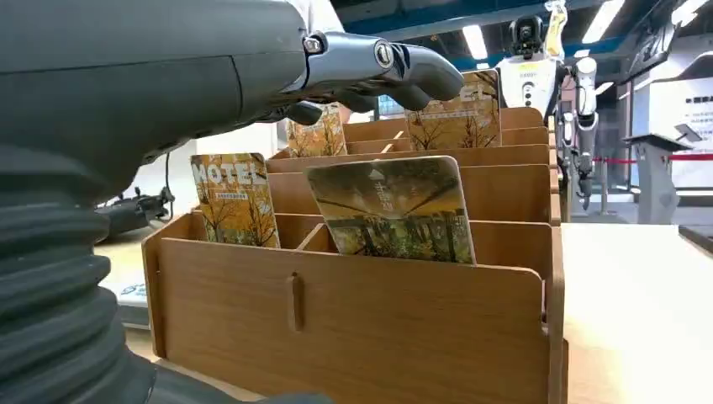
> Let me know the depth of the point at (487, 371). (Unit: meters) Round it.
Estimated at 0.12 m.
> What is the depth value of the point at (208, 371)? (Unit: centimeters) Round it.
Maybe 17 cm.
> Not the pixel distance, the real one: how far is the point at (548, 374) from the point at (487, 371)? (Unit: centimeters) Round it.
approx 2 cm
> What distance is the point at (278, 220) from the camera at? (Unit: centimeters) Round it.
The point at (278, 220) sits about 17 cm away.
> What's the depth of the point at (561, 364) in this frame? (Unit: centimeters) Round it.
I'd estimate 11 cm.
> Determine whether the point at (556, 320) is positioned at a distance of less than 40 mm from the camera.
Nope
